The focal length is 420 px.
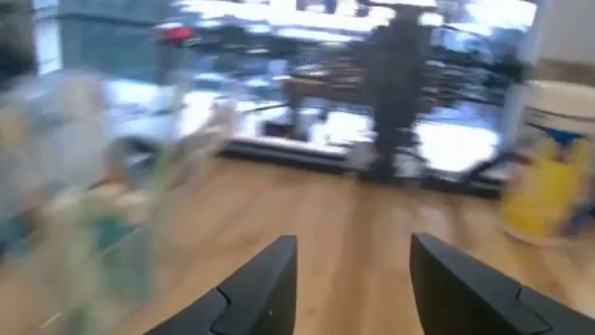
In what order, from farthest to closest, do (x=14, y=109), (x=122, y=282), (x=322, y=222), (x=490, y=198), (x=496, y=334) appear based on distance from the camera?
(x=490, y=198) → (x=322, y=222) → (x=122, y=282) → (x=14, y=109) → (x=496, y=334)

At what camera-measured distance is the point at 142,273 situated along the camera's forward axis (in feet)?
1.274

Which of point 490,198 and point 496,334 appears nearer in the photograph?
point 496,334

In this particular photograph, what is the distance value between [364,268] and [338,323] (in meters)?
0.102

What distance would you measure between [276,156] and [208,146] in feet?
1.102

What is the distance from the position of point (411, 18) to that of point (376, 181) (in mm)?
267

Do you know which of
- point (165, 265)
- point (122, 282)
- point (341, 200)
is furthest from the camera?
point (341, 200)

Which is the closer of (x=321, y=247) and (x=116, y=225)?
(x=116, y=225)

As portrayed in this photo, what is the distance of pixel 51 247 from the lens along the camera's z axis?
308 mm

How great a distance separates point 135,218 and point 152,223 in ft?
0.192

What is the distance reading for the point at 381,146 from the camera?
74.1 cm

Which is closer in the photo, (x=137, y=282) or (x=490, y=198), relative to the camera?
(x=137, y=282)

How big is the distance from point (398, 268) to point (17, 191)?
361mm

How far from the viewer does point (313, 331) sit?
35.5 cm

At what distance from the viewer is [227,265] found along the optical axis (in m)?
0.441

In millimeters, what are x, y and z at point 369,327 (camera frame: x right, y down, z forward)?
(64, 141, 365)

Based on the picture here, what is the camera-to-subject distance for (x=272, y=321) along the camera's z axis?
0.071 metres

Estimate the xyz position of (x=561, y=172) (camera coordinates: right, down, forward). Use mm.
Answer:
(335, 6, 512)

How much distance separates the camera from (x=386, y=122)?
0.724 meters

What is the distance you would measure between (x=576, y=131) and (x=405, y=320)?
0.325 m

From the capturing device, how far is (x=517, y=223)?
558mm

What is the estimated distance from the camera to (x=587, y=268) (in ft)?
1.602

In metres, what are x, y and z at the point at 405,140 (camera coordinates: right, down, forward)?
(0.192, -0.047, 0.734)
